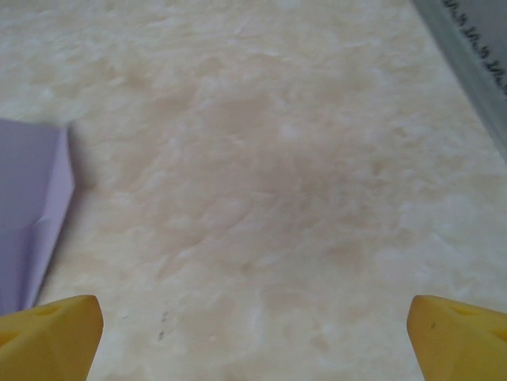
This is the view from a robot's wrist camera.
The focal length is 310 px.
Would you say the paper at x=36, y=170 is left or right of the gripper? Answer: Left
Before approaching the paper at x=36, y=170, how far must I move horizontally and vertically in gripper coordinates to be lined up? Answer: 21.7 cm to the left; 4.0 cm down
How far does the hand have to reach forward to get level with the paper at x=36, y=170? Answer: Approximately 21.9 cm
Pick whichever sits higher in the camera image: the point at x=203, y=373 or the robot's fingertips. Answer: The robot's fingertips
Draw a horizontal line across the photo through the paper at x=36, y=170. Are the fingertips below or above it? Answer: Below
